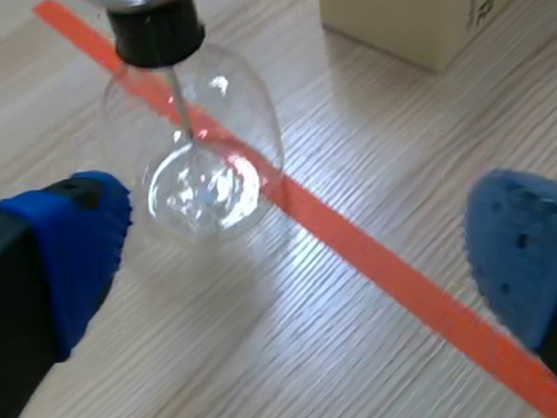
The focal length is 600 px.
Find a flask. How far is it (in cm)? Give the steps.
Position in the image: (190, 130)
Edges: (101, 119), (244, 59)
Span in the image = √((244 − 101)² + (119 − 59)²) = 155 px
Real span ≈ 7.6 cm
Distance = focal length × real span / span in the image = 600 × 7.6 / 155 = 29.4 cm
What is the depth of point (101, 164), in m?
0.38
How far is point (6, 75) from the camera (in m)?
0.44
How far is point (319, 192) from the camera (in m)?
0.34
